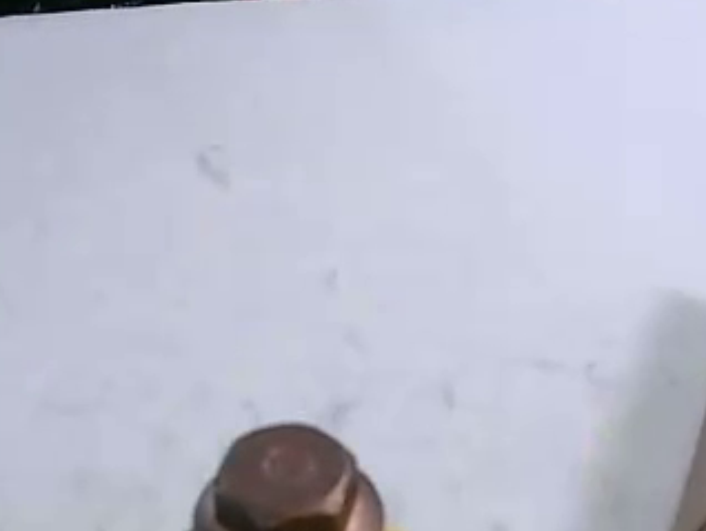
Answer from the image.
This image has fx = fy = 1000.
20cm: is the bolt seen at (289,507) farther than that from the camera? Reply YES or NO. NO.
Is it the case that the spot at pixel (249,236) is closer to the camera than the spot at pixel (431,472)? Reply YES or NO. NO.
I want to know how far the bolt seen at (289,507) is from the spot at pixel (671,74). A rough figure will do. 52cm.
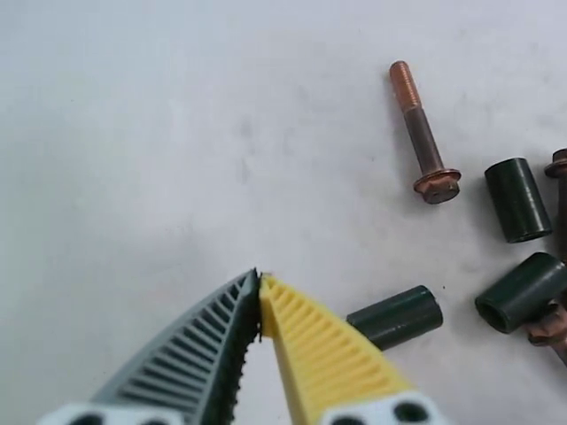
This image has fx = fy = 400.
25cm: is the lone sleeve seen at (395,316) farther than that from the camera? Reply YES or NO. NO.
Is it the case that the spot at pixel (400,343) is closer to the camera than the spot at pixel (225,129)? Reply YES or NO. YES.
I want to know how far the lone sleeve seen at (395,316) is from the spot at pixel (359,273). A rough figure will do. 3cm.
